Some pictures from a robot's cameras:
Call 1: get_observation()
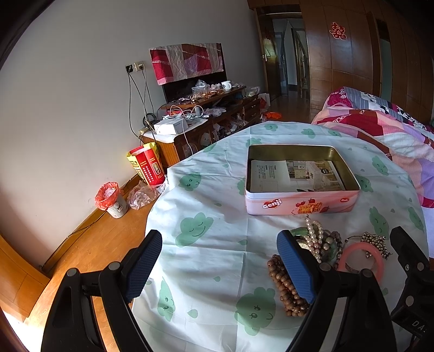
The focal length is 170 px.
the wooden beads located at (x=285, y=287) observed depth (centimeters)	14.5
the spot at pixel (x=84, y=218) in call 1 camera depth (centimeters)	110.7
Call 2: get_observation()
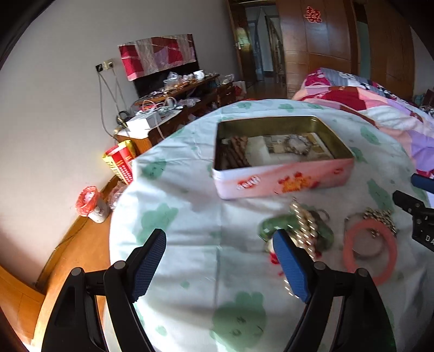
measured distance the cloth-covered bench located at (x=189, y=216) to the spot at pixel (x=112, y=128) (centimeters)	138.3
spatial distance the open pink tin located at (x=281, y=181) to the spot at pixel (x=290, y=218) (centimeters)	6.5
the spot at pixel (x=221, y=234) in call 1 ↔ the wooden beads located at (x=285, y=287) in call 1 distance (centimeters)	11.8
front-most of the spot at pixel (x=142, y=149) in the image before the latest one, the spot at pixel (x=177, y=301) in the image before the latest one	spot at pixel (x=177, y=301) in the image before the latest one
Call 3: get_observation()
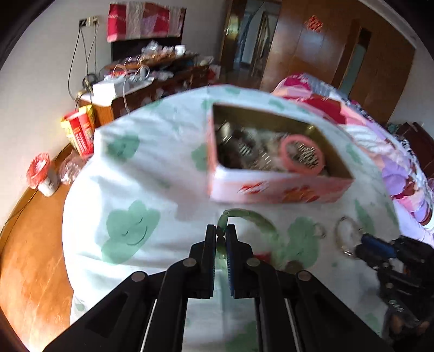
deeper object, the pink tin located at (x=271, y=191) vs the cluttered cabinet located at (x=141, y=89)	cluttered cabinet
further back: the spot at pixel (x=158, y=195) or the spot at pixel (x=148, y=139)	spot at pixel (x=148, y=139)
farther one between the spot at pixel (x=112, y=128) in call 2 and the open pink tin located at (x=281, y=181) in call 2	spot at pixel (x=112, y=128) in call 2
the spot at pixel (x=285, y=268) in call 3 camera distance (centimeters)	13.8
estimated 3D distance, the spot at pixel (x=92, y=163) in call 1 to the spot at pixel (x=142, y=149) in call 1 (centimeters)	45.6
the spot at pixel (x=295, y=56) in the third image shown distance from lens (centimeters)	194.5
